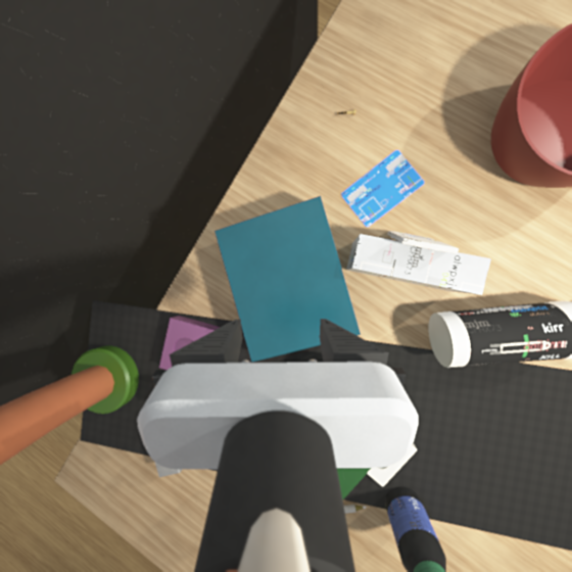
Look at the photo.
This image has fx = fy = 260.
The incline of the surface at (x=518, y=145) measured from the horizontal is 84°.
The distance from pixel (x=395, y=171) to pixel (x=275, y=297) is 21.4 centimeters.
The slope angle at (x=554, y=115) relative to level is 0°.
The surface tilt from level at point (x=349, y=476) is 0°.
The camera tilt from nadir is 8°.
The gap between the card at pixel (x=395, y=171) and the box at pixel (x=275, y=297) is 3.0 centimeters.
